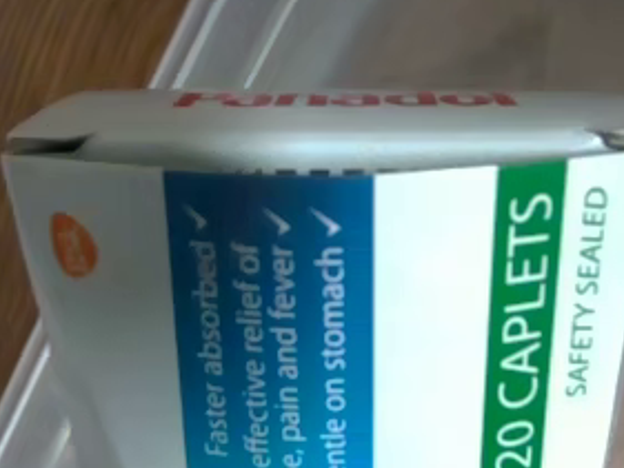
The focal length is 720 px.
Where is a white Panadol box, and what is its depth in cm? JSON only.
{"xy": [338, 262], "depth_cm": 5.4}
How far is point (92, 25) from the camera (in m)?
0.231
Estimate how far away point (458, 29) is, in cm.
20.9
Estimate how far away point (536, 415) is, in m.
0.062
